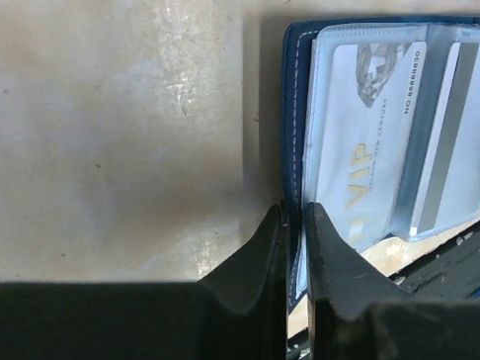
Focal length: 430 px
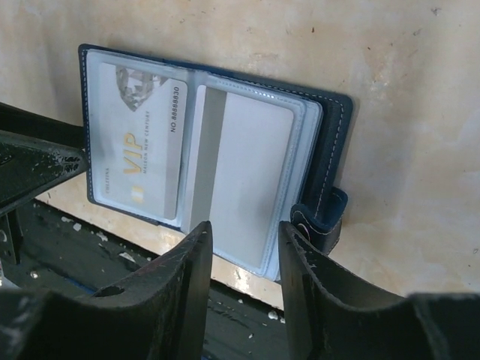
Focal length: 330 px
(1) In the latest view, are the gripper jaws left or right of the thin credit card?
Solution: Right
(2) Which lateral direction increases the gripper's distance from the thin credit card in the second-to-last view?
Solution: Left
